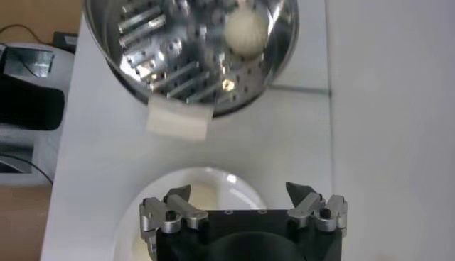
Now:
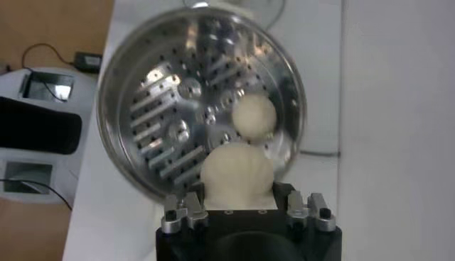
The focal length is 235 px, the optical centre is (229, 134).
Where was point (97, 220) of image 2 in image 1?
[85, 162]
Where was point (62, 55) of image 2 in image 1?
[39, 36]
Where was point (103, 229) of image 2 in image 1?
[93, 171]
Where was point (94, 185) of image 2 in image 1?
[82, 126]
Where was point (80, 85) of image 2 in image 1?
[60, 59]
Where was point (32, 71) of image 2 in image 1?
[7, 47]
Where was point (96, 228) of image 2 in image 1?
[85, 170]
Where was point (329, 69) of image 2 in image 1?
[314, 15]
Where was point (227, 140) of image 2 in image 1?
[219, 56]
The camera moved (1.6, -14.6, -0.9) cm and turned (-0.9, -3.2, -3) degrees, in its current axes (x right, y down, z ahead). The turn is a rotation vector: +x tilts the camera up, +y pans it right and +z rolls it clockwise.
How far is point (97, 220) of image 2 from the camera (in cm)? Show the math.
Same point in image 1: (85, 162)
Lens distortion: small
Without the rotation = (85, 162) rotated by (0.9, 3.2, 3) degrees = (102, 150)
Disparity in y = 150 − 220 = -70 px
Pixels from centre = 150 − 134 = 16 px
Depth = (focal length × move down − pixels from centre × move ahead) / disparity = (235 × (-14.6) − 16 × (-0.9)) / (-70) = (-3431 − (-14.4)) / (-70) = -3416.6 / (-70) = 48.8 cm
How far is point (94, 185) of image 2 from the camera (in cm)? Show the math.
Same point in image 1: (82, 126)
Lens distortion: small
Without the rotation = (82, 126) rotated by (0.9, 3.2, 3) degrees = (100, 116)
Disparity in y = 116 − 185 = -69 px
Pixels from centre = 116 − 134 = -18 px
Depth = (focal length × move down − pixels from centre × move ahead) / disparity = (235 × (-14.6) − (-18) × (-0.9)) / (-69) = (-3431 − 16.2) / (-69) = -3447.2 / (-69) = 50.0 cm
